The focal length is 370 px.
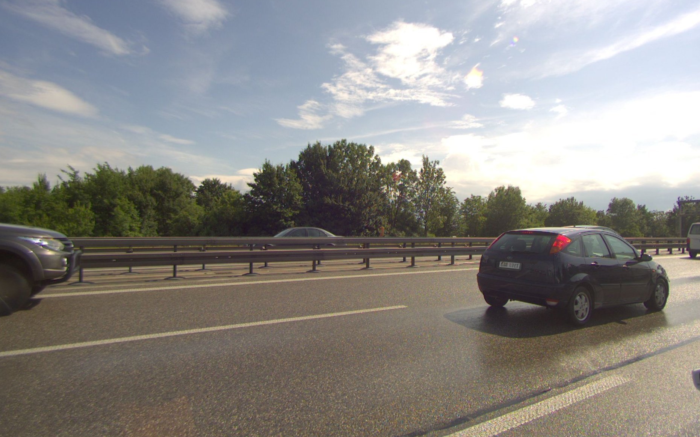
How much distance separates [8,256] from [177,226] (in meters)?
32.2

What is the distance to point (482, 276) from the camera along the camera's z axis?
6.06 metres

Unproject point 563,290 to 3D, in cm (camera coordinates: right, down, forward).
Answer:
(318, 103, 548)

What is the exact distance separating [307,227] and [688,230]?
29.0 meters

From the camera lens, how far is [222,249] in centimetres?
997

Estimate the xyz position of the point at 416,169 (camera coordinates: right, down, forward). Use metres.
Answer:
(8.78, -6.25, 48.75)

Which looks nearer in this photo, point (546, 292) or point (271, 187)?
point (546, 292)

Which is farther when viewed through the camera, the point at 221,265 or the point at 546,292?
the point at 221,265

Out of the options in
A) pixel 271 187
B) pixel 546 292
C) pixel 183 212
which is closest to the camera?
pixel 546 292

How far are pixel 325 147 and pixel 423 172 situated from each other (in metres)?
13.1

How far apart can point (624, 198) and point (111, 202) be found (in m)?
91.4

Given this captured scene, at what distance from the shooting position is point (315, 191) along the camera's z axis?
139ft

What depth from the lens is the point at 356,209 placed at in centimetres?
3842

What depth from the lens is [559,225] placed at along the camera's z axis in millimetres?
62507

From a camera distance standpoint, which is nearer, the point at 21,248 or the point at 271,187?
the point at 21,248

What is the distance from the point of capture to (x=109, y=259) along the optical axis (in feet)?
28.6

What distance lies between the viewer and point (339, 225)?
126 ft

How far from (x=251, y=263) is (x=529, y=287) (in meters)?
9.51

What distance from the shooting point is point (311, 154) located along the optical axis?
141ft

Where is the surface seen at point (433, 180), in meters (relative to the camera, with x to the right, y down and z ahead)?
(10.81, -4.81, 48.15)

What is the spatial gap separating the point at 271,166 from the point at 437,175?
71.6 feet

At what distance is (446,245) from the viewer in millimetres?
14134

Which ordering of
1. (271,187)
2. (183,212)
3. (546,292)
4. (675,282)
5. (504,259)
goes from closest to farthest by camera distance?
(546,292) → (504,259) → (675,282) → (183,212) → (271,187)
